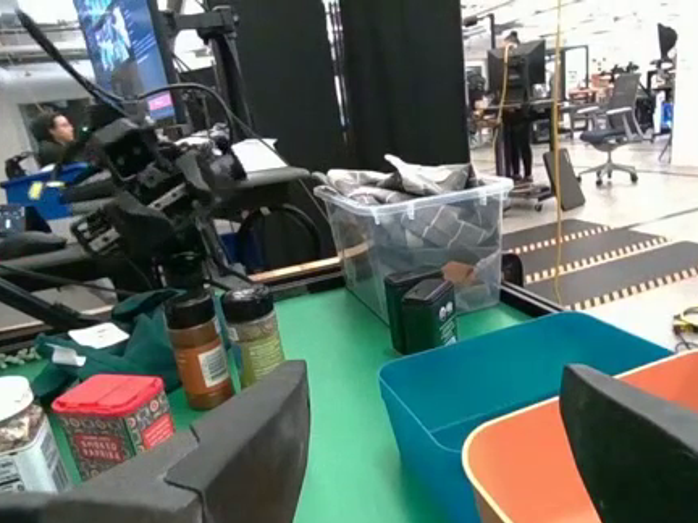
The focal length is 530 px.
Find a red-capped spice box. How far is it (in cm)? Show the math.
Position in the image: (112, 412)
Opposite edges: (68, 438), (164, 391)
Size in the image = sqrt((164 - 68)^2 + (438 - 391)^2) = 107 px
Actual size ≈ 7.3 cm
Distance from the camera = focal length * actual size / size in the image = 530 * 7.3 / 107 = 36.2 cm
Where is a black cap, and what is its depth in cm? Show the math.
Position in the image: (248, 304)
Opposite edges: (224, 309), (271, 299)
Size in the image = sqrt((271 - 224)^2 + (309 - 299)^2) = 48 px
Actual size ≈ 4.3 cm
Distance from the camera = focal length * actual size / size in the image = 530 * 4.3 / 48 = 47.5 cm
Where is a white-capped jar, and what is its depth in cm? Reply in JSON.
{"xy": [7, 459], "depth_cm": 32.0}
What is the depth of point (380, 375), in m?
0.385
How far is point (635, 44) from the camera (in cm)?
518.5
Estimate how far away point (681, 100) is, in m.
5.157
